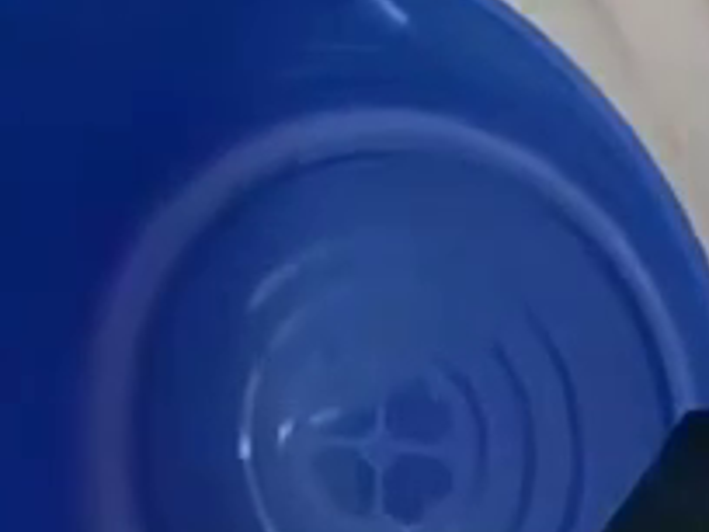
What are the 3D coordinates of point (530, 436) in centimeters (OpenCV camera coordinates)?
(2.2, 2.1, 14.1)

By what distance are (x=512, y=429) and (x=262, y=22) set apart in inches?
2.26

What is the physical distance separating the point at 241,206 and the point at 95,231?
0.061ft

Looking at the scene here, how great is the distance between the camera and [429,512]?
0.148 metres

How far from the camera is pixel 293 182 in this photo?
0.504 feet

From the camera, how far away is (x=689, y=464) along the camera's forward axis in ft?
0.293

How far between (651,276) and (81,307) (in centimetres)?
7.6

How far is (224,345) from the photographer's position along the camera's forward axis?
0.522 feet

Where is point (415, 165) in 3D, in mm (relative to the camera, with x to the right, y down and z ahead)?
(8, -13, 146)

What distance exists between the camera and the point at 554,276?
0.139 metres

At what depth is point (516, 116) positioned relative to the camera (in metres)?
0.134

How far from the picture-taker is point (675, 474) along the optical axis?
8.7 cm

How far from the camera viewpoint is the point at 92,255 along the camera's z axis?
0.160 m

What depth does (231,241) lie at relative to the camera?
158mm

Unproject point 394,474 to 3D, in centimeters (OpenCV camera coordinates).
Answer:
(0.6, 2.7, 15.0)
